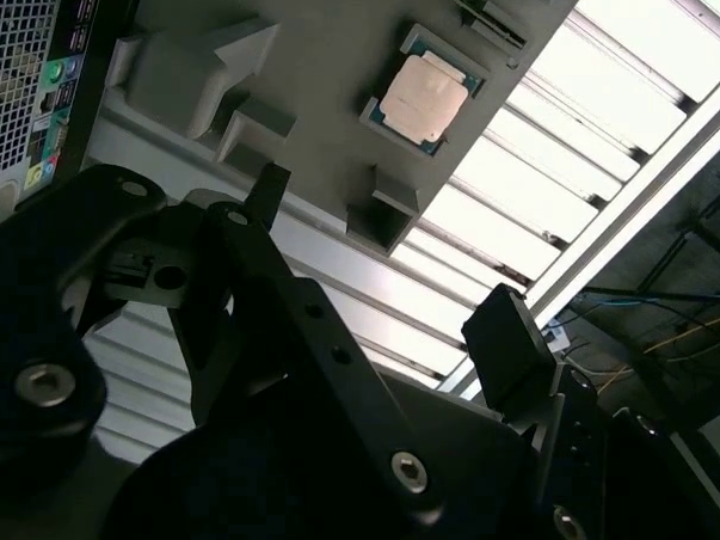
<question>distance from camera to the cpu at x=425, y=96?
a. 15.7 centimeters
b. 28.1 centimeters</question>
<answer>b</answer>
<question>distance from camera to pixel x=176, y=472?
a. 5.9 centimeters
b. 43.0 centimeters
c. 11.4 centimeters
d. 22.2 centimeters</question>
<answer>a</answer>
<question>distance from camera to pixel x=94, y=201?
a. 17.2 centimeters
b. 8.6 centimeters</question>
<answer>b</answer>
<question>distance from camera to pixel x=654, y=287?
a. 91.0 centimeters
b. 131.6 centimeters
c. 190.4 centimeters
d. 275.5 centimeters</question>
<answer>b</answer>
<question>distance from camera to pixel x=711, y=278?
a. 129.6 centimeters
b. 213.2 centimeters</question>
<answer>a</answer>
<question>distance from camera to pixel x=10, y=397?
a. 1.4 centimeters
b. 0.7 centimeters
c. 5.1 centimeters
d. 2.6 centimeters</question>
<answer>c</answer>
